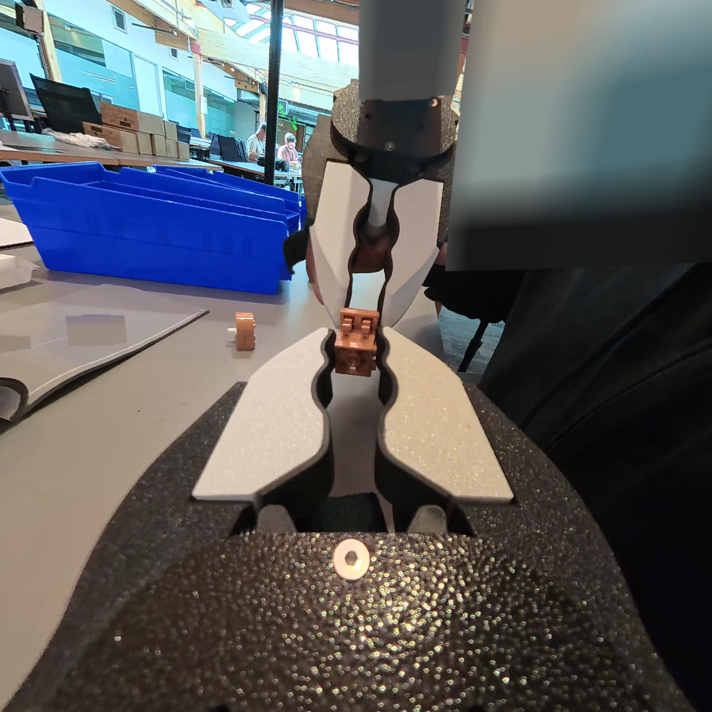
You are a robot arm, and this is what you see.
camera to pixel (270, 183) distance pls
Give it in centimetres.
147.5 cm

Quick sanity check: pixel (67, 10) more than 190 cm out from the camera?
Yes

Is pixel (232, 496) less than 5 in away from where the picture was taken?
Yes

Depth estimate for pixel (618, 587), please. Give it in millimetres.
49 mm

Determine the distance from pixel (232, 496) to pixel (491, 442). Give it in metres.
0.061 m

